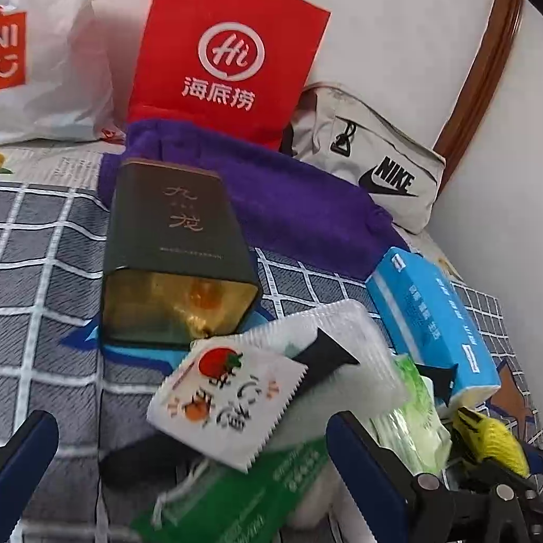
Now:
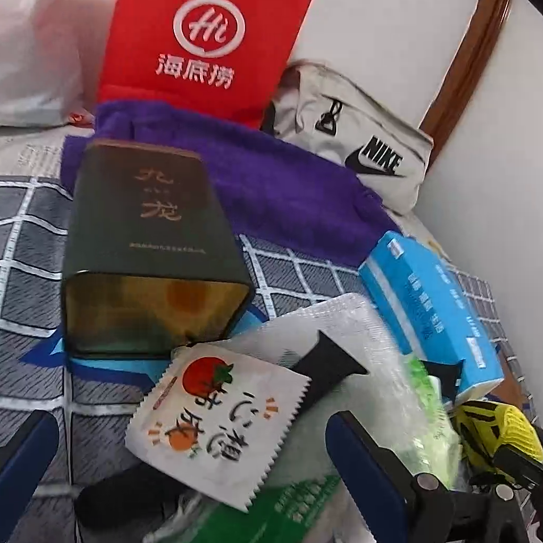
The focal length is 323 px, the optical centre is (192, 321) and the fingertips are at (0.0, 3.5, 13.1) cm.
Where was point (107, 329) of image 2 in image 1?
[136, 322]
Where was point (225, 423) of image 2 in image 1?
[233, 400]
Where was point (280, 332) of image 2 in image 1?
[284, 328]
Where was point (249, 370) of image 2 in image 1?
[256, 359]
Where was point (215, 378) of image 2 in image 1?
[226, 363]
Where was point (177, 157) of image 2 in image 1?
[201, 176]
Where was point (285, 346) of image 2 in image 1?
[288, 340]
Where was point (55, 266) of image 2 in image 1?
[91, 267]
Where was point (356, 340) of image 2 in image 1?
[350, 337]
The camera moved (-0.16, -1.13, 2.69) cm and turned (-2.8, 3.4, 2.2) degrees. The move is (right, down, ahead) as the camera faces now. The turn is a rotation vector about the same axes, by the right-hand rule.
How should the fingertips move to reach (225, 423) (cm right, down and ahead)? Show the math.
In image 1: (233, 400)
Lens distortion: small
Corrected for the turn = (233, 400) rotated by (2.8, -3.4, -2.2) degrees = (216, 382)
Parallax in y = 382 − 423 = -41 px
Pixels from centre = 382 − 321 = 61 px
Depth = (focal length × move down − pixels from centre × move ahead) ÷ parallax = (323 × (-1.13) − 61 × 2.69) ÷ (-41) = (-364.99 − 164.09) ÷ (-41) = -529.08 ÷ (-41) = 12.9 cm
Right of the camera = (x − centre x) × depth ÷ focal length = (225 − 192) × 12.9 ÷ 323 = 1.3 cm
Down from the camera = (y − centre y) × depth ÷ focal length = (423 − 321) × 12.9 ÷ 323 = 4.1 cm
From the fingertips = (right, down, depth) − fingertips = (1.3, 4.1, 12.9) − (0.0, 3.5, 13.1) = (1.3, 0.6, -0.2) cm
Between the fingers? yes
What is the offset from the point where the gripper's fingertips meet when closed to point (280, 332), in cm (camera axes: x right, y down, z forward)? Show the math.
In image 1: (284, 328)
Lens distortion: small
Corrected for the turn = (284, 328) rotated by (2.8, -3.4, -2.2) degrees = (264, 309)
Parallax in y = 309 − 332 = -23 px
Pixels from centre = 309 − 321 = -12 px
Depth = (focal length × move down − pixels from centre × move ahead) ÷ parallax = (323 × (-1.13) − (-12) × 2.69) ÷ (-23) = (-364.99 − (-32.28)) ÷ (-23) = -332.71 ÷ (-23) = 14.5 cm
Right of the camera = (x − centre x) × depth ÷ focal length = (280 − 192) × 14.5 ÷ 323 = 4.0 cm
Down from the camera = (y − centre y) × depth ÷ focal length = (332 − 321) × 14.5 ÷ 323 = 0.5 cm
From the fingertips = (right, down, depth) − fingertips = (4.0, 0.5, 14.5) − (0.0, 3.5, 13.1) = (4.0, -3.0, 1.4) cm
Between the fingers? no
